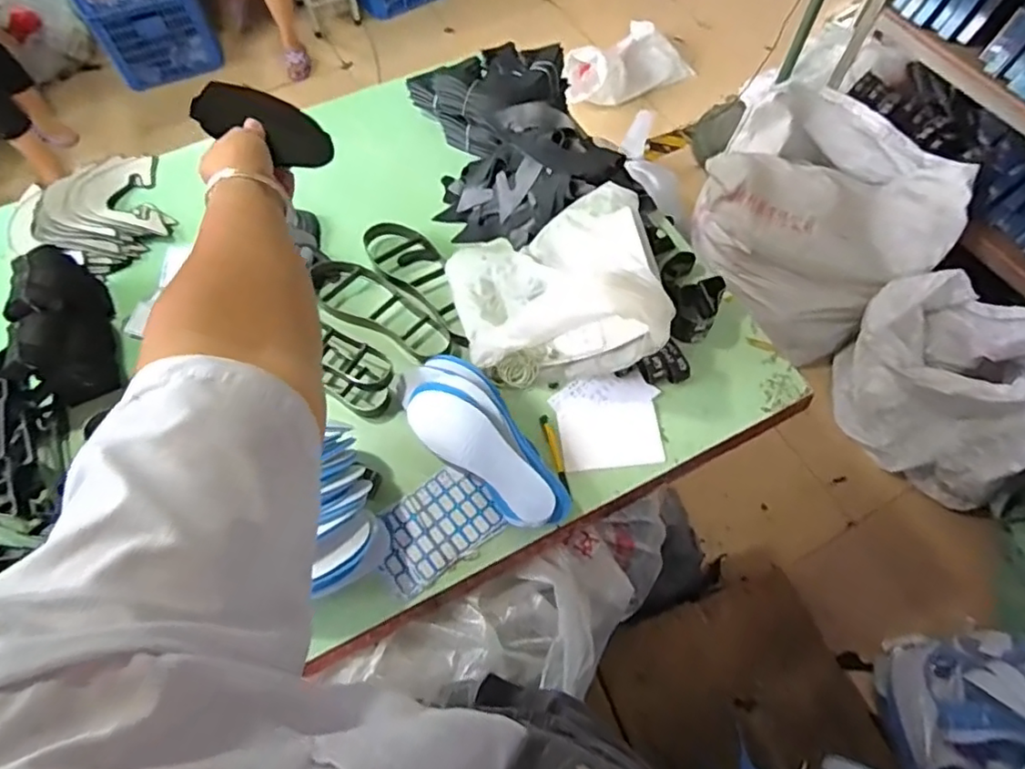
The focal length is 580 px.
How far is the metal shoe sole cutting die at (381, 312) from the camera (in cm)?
102.2
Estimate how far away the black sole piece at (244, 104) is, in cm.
55.5
